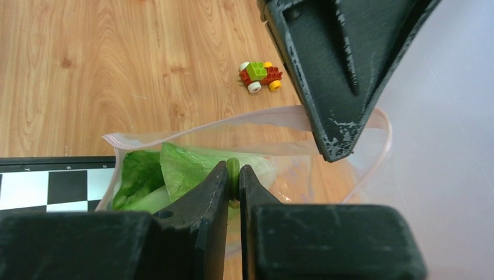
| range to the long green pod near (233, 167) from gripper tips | 0.3 in. |
